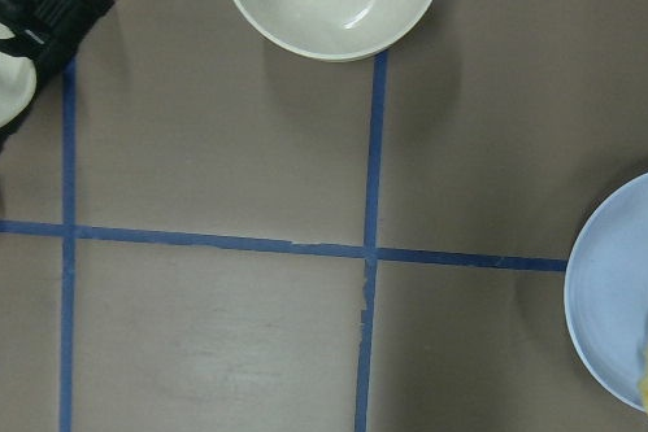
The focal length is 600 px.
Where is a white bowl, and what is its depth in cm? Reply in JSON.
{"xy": [333, 14], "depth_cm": 45.3}
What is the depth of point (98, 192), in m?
0.473
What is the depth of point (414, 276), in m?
0.484
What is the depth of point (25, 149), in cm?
46.9
